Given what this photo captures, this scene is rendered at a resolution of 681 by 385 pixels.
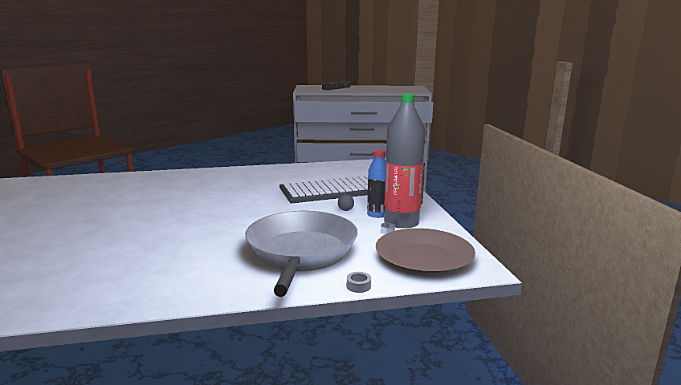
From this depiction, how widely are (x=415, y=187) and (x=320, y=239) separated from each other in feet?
0.831

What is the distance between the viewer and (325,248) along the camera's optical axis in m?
1.156

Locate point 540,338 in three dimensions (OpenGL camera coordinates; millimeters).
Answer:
(607, -444, -1613)

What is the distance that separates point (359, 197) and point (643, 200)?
2.241 ft

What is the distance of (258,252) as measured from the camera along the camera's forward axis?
1068 mm

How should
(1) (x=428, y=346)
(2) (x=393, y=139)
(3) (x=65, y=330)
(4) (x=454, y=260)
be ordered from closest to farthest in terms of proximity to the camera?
(3) (x=65, y=330) → (4) (x=454, y=260) → (2) (x=393, y=139) → (1) (x=428, y=346)

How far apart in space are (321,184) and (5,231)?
786mm

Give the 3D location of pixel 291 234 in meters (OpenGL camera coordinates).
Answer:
(-0.111, -0.097, -1.222)

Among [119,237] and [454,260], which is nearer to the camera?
[454,260]

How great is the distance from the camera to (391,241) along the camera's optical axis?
1.169m

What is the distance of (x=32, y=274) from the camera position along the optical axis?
3.424 feet

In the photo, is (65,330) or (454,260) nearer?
(65,330)

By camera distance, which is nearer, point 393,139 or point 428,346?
point 393,139

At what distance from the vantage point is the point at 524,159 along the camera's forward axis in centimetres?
163.9

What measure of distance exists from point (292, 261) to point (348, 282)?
0.111 metres

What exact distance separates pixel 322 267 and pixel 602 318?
0.755 meters

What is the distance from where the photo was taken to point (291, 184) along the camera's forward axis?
59.95 inches

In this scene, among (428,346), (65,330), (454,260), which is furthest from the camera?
(428,346)

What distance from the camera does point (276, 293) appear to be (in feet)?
2.840

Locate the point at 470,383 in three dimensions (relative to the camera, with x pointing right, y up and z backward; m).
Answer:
(0.424, -0.622, -1.731)

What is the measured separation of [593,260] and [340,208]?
654 millimetres

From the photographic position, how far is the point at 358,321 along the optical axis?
2.067m

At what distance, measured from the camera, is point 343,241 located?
46.52 inches
